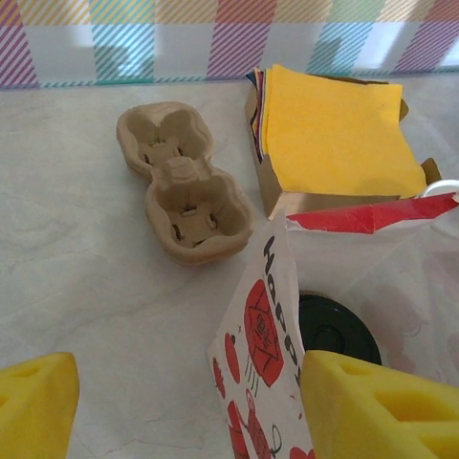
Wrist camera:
Sideways distance, fingertips to the red-and-white gift bag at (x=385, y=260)?
A. 0.134 m right B. 0.134 m left
A
Find the distance between the red-and-white gift bag and the camera.
A. 0.157 m B. 0.098 m C. 0.401 m D. 0.251 m
D
